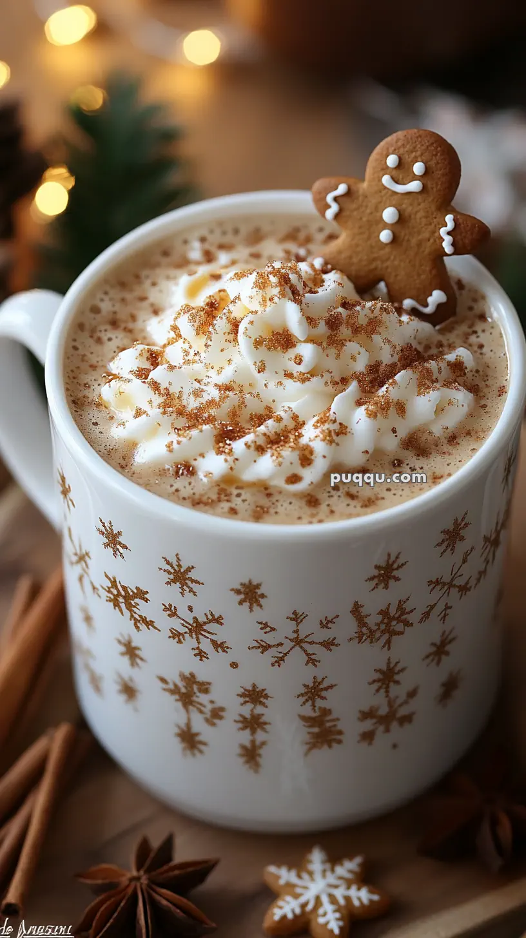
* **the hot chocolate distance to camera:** 31 cm
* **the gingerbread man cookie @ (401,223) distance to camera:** 33 cm
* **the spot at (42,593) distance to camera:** 39 cm
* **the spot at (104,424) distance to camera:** 31 cm
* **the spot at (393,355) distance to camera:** 32 cm
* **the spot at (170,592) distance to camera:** 30 cm
